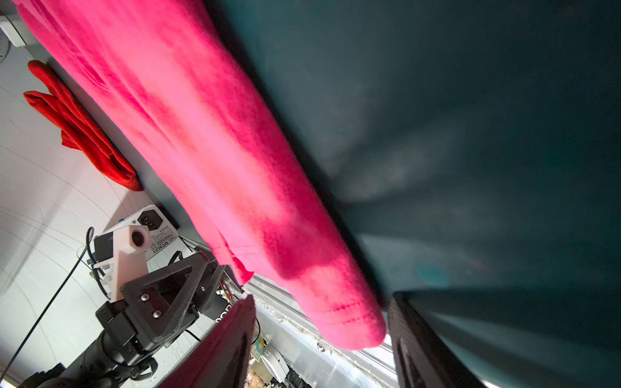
The approach-axis offset between the TCP and the cloth at x=149, y=59 is 24mm.
In the wrist camera view, aligning the jaws with the cloth at x=149, y=59 takes a move of 58mm left and 92mm up.
